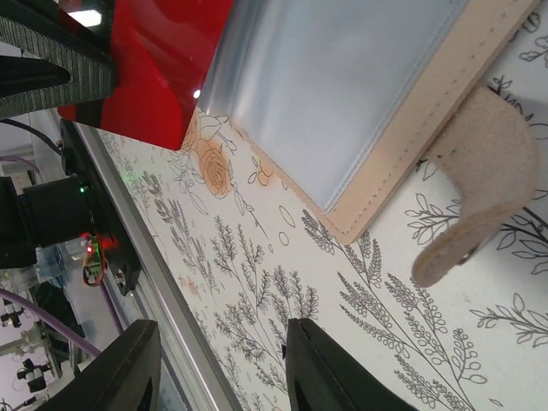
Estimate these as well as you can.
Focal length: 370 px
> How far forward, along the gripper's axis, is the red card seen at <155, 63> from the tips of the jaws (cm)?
Around 7.1 cm.
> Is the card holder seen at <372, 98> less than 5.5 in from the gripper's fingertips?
Yes.
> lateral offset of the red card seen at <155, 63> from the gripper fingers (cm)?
Left 2.7 cm.
